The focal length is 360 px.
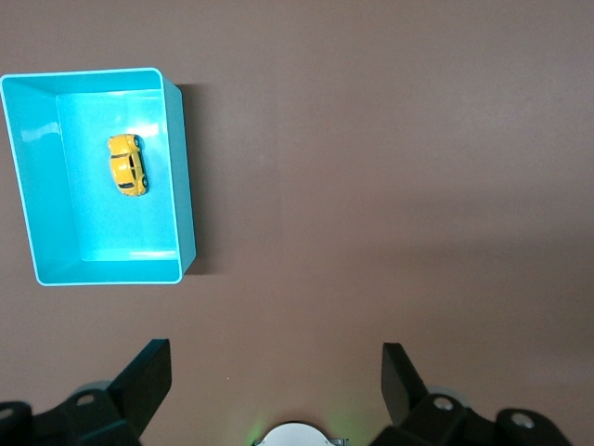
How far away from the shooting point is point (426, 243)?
639mm

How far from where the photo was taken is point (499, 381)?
68.9cm

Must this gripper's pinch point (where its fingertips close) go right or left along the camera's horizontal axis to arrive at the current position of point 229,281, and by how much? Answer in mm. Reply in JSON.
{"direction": "left", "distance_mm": 120}

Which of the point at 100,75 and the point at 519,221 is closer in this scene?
the point at 100,75

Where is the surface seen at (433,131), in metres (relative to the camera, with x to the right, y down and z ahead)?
(0.224, -0.160, 0.601)

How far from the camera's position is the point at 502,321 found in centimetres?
66.3

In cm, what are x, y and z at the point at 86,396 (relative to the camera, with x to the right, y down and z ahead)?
(-6.5, 5.1, 10.8)

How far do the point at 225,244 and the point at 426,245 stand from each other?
362mm

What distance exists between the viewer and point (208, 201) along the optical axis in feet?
2.098

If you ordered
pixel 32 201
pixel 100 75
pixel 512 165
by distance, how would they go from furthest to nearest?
pixel 512 165 > pixel 32 201 > pixel 100 75

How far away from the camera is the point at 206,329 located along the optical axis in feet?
2.265

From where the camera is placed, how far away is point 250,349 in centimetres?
69.5

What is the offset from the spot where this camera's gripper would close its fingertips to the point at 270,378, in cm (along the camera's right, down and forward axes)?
(-4.8, 23.6, 54.2)

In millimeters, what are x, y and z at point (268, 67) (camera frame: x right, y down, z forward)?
(-51, -263, 590)

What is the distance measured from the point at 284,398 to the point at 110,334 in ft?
1.194

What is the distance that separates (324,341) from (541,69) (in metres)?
0.594

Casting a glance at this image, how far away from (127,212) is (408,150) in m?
0.510

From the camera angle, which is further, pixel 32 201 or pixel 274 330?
pixel 274 330

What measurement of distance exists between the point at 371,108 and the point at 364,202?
0.516 feet

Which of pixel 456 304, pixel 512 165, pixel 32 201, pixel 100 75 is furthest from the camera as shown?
pixel 456 304

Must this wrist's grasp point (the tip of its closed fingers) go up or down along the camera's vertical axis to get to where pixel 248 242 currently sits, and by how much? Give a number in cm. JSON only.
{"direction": "up", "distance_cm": 3.5}

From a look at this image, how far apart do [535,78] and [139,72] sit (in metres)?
0.615

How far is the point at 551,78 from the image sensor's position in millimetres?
577

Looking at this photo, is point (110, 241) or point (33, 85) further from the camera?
point (110, 241)

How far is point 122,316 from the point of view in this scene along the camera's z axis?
2.267 feet

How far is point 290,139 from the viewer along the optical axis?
61.2 cm

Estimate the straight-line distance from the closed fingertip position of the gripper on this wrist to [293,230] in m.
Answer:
0.483
